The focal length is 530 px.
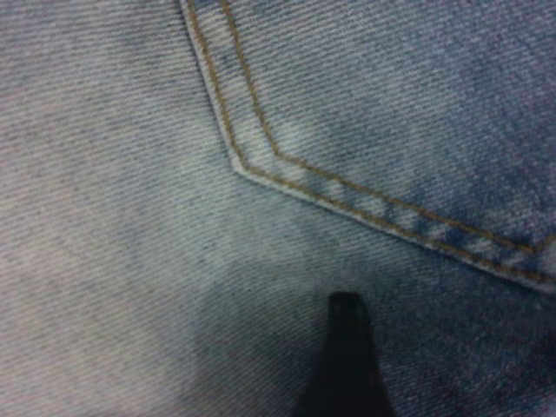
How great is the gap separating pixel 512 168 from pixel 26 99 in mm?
107

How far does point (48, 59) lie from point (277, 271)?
0.219 feet

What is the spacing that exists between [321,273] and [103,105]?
6.0 centimetres

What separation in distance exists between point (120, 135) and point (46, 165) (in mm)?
17

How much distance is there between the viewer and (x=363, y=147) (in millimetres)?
119

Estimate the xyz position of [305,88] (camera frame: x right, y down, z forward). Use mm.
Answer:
(5, -28, 116)

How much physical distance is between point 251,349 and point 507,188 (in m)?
0.069

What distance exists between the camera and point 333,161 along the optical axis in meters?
0.118

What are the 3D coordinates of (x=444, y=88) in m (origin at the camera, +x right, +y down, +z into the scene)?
(0.035, -0.028, 0.118)

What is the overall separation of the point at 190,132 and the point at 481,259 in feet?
0.235

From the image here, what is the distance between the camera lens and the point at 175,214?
0.390ft

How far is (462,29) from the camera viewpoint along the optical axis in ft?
0.381

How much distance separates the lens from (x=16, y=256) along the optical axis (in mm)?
115

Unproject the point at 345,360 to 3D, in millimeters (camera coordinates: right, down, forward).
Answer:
(11, 26, 95)

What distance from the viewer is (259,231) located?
0.400 feet

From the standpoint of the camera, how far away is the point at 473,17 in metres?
0.116

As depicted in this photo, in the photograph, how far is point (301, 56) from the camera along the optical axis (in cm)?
11.5

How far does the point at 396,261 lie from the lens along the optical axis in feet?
0.399
